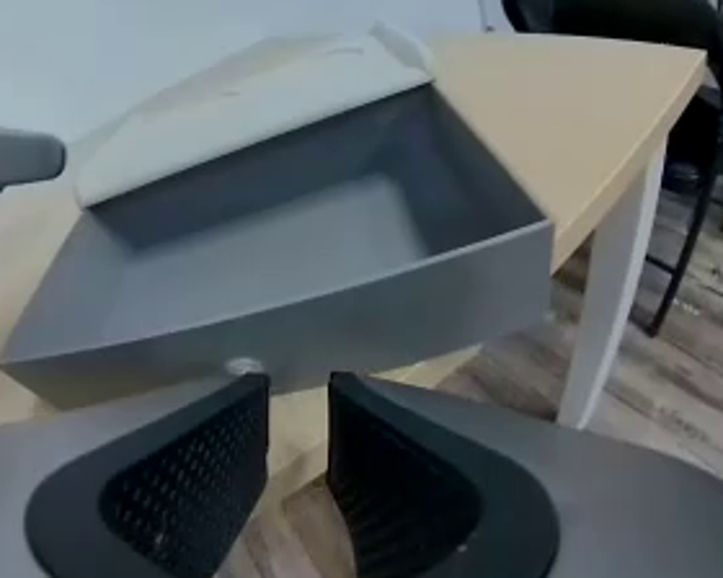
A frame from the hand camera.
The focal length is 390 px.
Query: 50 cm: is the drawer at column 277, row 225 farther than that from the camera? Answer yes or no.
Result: No.
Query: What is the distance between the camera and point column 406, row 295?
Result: 13.5 cm.
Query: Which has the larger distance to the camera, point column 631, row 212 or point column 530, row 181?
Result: Point column 631, row 212.
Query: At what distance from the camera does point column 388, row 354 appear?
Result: 16.1 cm.
